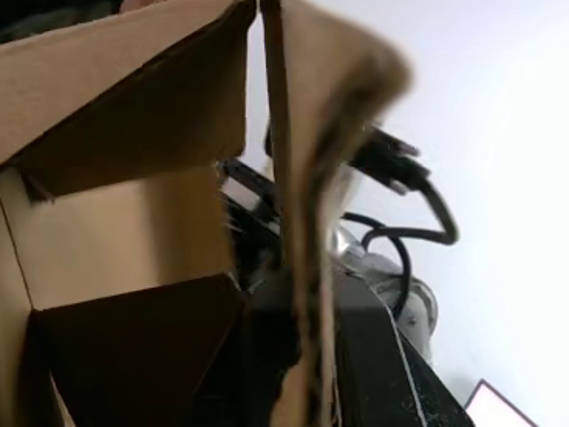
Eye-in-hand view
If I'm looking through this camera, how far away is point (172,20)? 6.1 centimetres
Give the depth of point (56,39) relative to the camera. 5.9 centimetres
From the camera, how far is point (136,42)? 5.9 centimetres
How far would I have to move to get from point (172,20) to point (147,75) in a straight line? 0.7 centimetres
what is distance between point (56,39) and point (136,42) 0.8 centimetres
